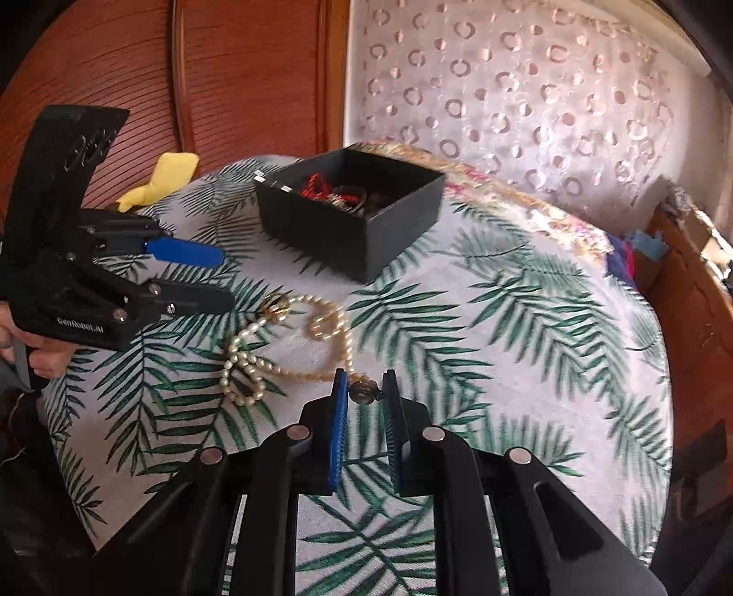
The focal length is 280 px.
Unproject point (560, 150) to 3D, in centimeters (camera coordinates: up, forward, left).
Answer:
(104.1, 129.8, -128.0)

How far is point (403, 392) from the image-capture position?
0.499 feet

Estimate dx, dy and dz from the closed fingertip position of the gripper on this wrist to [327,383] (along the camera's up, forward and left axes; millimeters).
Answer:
(-5, 26, 22)

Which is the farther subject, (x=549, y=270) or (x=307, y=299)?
(x=549, y=270)

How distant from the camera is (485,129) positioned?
4.961ft

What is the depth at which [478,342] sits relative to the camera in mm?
176

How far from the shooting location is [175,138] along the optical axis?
2.109ft

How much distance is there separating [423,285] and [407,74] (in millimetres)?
2125

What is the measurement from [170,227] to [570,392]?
429 mm

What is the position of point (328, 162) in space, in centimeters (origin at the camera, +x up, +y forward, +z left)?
(15.9, 27.4, 4.0)

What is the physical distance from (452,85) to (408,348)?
2.062 metres

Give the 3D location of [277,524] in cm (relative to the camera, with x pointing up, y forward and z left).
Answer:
(-4.6, 4.5, 1.9)

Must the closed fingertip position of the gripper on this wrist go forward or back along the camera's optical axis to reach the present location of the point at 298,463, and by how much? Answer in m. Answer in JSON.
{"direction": "back", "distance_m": 0.059}

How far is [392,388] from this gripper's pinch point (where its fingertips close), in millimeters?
25

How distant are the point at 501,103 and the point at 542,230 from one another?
1.154 meters

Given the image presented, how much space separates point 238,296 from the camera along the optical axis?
0.652 feet

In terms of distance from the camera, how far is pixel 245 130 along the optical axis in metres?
0.846

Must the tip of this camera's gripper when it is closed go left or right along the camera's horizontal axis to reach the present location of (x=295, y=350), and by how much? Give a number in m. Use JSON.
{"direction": "left", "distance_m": 0.044}

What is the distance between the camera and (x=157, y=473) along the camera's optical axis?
0.105 m

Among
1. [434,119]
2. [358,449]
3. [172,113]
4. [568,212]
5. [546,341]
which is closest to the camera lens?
[358,449]

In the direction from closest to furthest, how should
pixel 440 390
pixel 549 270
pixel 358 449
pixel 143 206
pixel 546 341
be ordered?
pixel 358 449 < pixel 440 390 < pixel 546 341 < pixel 549 270 < pixel 143 206

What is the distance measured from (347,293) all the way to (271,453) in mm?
146

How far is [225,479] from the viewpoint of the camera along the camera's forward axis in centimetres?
6.1

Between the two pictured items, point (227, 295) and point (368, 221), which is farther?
point (368, 221)

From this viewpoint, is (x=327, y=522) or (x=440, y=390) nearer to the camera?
(x=327, y=522)

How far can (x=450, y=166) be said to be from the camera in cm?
121.4

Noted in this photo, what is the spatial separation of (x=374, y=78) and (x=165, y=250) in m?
2.268
